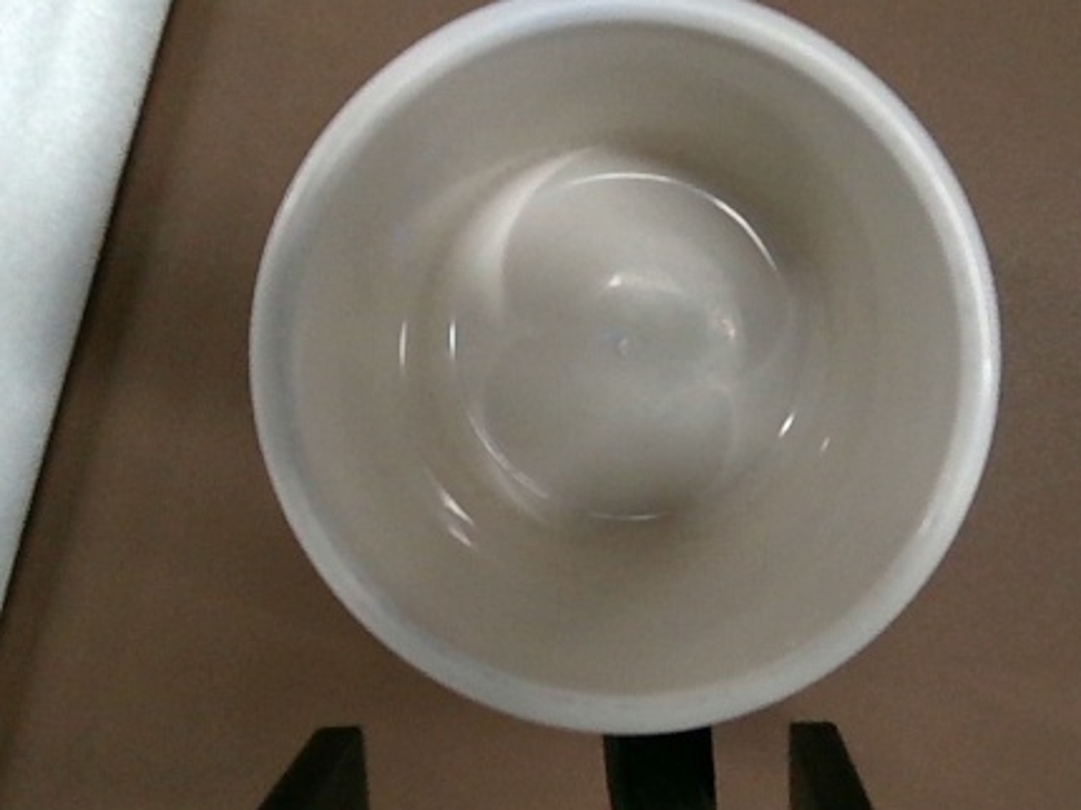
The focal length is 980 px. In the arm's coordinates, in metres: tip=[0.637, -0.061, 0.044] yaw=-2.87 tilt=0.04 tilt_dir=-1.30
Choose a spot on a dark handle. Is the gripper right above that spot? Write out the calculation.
Dark handle: pixel (662, 776)
Where the gripper would land: (590, 657)
Gap right in the image: about 0.016 m
Gap up in the image: about -0.021 m
Image right, in the arm's axes = (cos(yaw), sin(yaw)) = (cos(-2.87), sin(-2.87)) = (-0.963, -0.268)
Image up, in the arm's axes = (-sin(yaw), cos(yaw)) = (0.268, -0.963)
Move = gap right * image right + gap up * image up = 0.016 * (-0.963, -0.268) + (-0.021) * (0.268, -0.963) = (-0.021, 0.016) m
Target = tip + move = (0.637, -0.061) + (-0.021, 0.016) = (0.616, -0.045) m
Distance to move = sqrt((-0.021)^2 + 0.016^2) = 0.026 m
Lined up (within 0.02 m)? 0.026 >= 0.02, so no
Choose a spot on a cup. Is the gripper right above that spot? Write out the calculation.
Cup: pixel (627, 325)
Where the gripper would land: (590, 657)
Gap right in the image: about 0.010 m
Gap up in the image: about 0.072 m
Image right, in the arm's axes = (cos(yaw), sin(yaw)) = (cos(-2.87), sin(-2.87)) = (-0.963, -0.268)
Image up, in the arm's axes = (-sin(yaw), cos(yaw)) = (0.268, -0.963)
Move = gap right * image right + gap up * image up = 0.010 * (-0.963, -0.268) + 0.072 * (0.268, -0.963) = (0.010, -0.072) m
Target = tip + move = (0.637, -0.061) + (0.010, -0.072) = (0.647, -0.133) m
Distance to move = sqrt(0.010^2 + (-0.072)^2) = 0.073 m
Lined up (within 0.02 m)? 0.073 >= 0.02, so no
